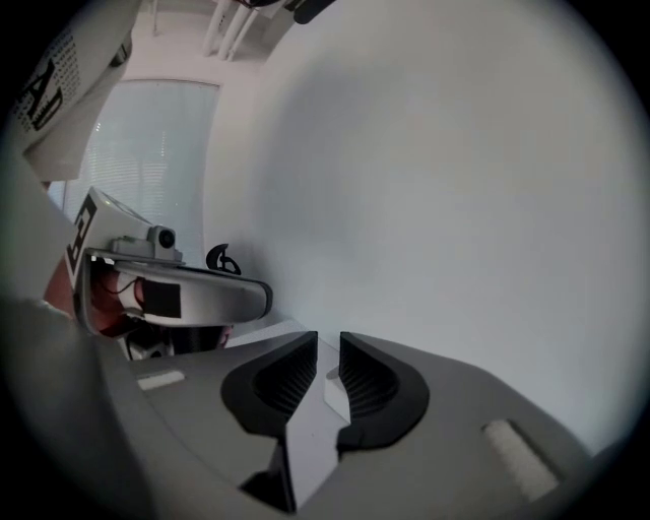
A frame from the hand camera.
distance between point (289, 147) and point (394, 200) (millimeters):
449
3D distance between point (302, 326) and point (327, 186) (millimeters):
463
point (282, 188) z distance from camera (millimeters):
537
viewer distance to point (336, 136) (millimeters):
319
